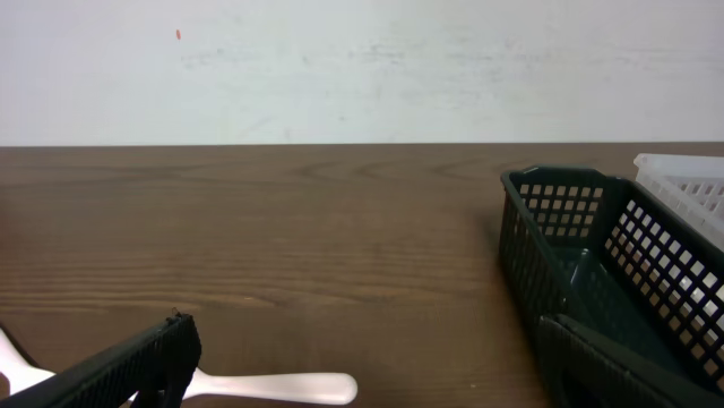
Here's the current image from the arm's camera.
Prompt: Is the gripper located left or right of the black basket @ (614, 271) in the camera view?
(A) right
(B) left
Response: B

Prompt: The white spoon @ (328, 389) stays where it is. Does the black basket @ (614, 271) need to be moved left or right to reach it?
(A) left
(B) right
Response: A

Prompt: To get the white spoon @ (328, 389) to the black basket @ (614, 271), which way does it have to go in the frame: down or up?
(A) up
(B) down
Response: A

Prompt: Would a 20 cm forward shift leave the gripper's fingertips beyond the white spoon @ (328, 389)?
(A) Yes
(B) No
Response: A

